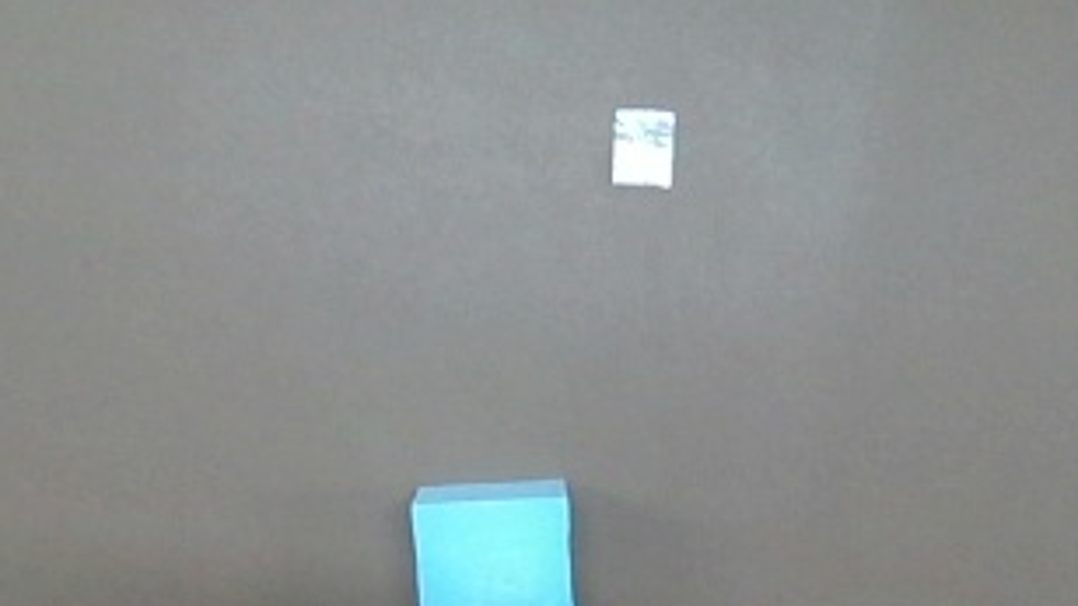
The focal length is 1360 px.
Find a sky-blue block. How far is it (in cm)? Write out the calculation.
Pixel: (495, 583)
Opposite edges: (417, 572), (568, 564)
Span in the image = √((568 − 417)² + (572 − 564)²) = 151 px
Physical span ≈ 5.8 cm
Depth = focal length × physical span ÷ span in the image = 1360 × 5.8 ÷ 151 = 52.2 cm
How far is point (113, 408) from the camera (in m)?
0.576
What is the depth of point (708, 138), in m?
0.552
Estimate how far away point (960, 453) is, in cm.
56.6
